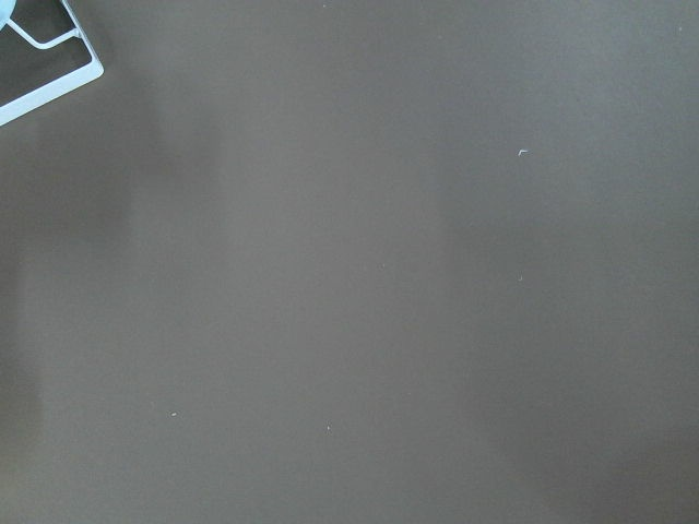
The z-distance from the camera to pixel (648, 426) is 31.0 cm.
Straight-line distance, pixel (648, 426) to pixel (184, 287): 29.4 cm.
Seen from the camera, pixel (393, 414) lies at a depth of 30.1 cm.
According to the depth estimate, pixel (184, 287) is 30.4 cm from the camera.
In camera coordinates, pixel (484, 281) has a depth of 31.7 cm.
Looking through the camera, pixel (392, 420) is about 30.1 cm away.
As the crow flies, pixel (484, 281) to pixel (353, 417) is 11.6 cm.
